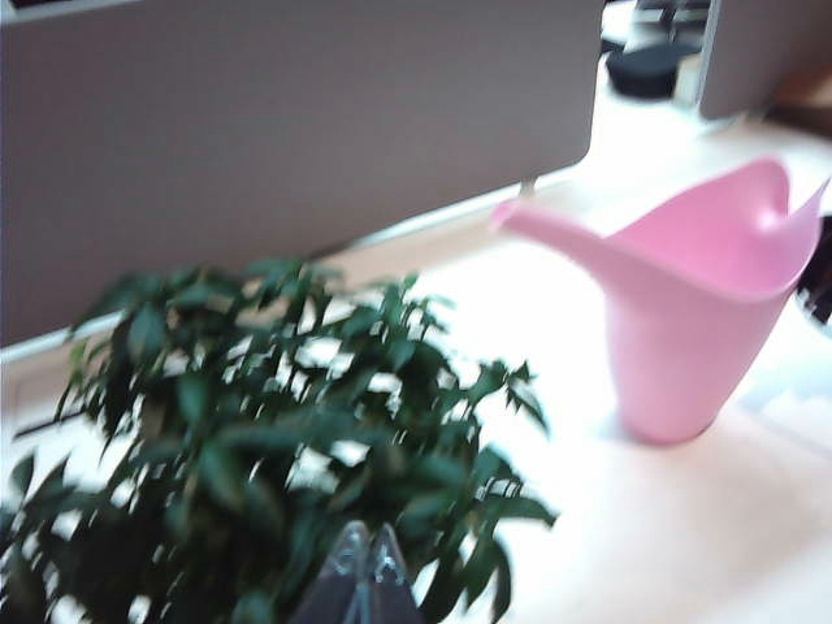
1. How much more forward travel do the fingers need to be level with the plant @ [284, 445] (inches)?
2.8 inches
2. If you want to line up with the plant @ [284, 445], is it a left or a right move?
left
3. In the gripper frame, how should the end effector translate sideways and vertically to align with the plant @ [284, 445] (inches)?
1.3 inches left, then 1.6 inches down
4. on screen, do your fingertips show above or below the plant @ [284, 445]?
below
